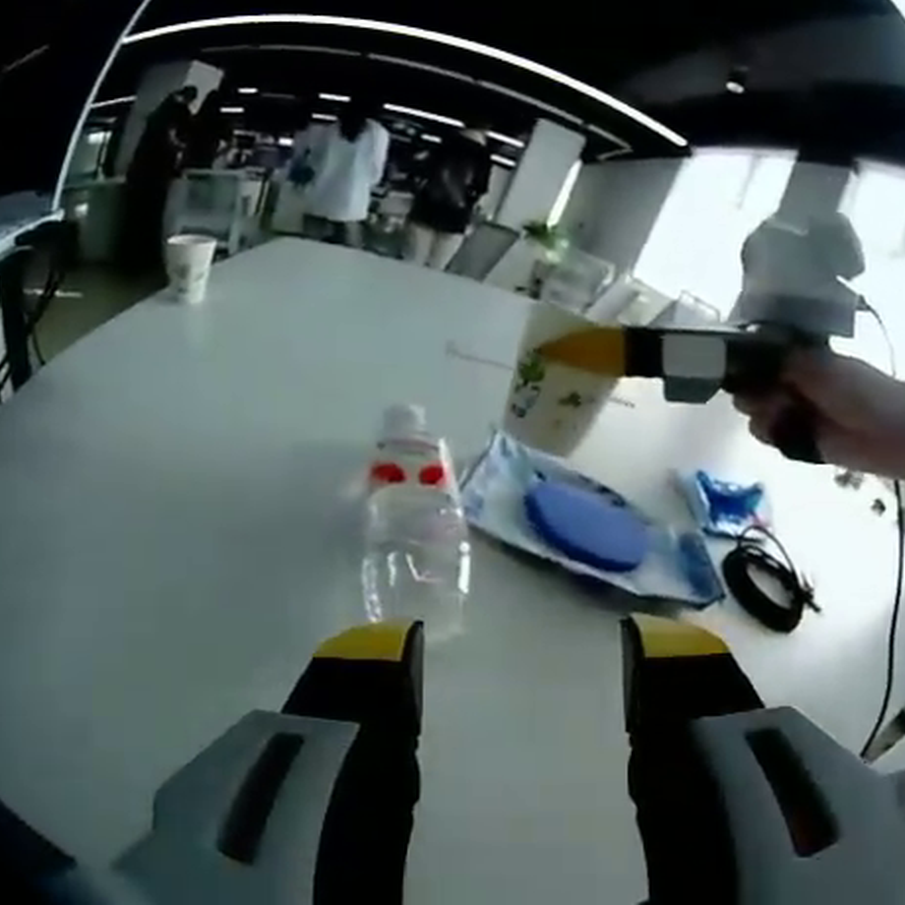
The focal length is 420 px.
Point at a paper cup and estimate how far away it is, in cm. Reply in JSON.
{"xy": [555, 402], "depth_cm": 23.9}
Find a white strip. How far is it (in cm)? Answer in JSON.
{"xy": [624, 109], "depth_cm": 303.1}
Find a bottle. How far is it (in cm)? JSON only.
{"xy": [416, 561], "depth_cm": 18.5}
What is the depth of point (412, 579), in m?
0.183
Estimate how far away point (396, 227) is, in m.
2.758
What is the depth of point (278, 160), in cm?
231.4
